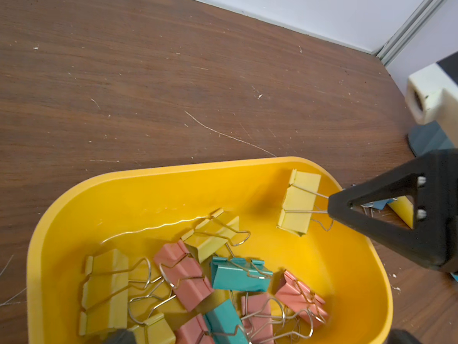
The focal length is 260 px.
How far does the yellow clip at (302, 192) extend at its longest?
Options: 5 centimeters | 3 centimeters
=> 5 centimeters
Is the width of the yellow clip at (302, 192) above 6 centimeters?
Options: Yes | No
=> No
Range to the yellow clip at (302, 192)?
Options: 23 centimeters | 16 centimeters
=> 23 centimeters
